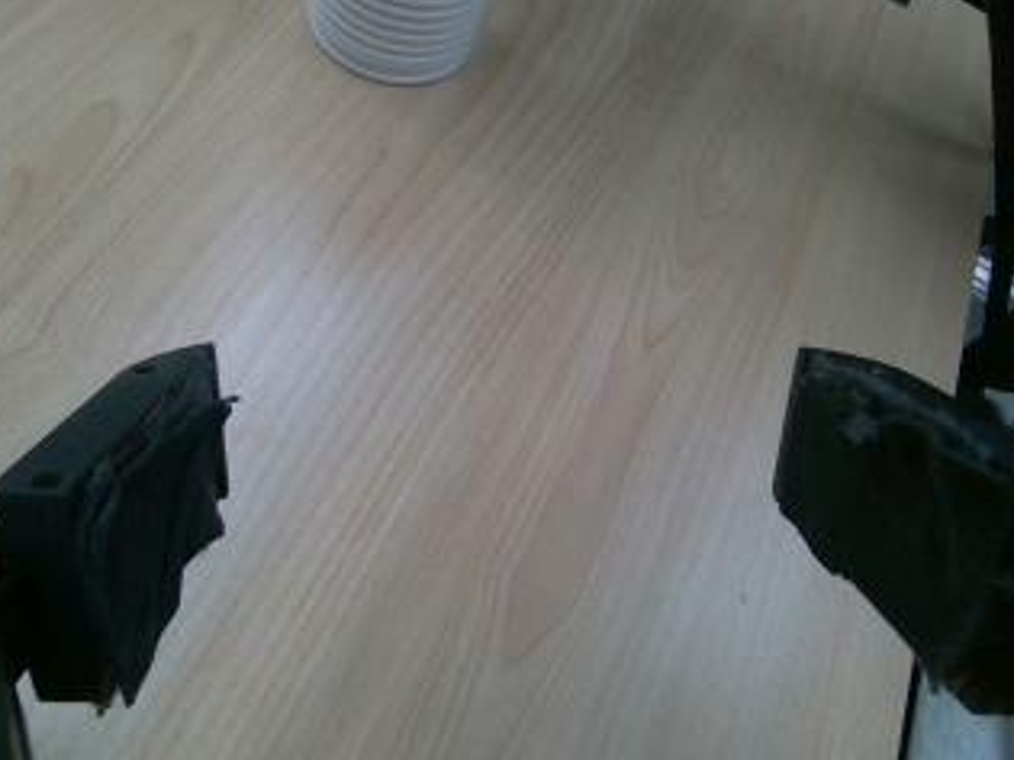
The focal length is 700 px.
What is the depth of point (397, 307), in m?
0.25
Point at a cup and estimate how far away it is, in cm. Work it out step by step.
Position in the image: (394, 30)
Opposite edges: (313, 35), (474, 35)
Apparent size = 474 - 313 = 161 px
Actual size: about 6.7 cm
Distance from the camera = focal length * actual size / apparent size = 700 * 6.7 / 161 = 29.1 cm
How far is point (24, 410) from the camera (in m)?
0.21
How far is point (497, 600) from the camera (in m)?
0.21
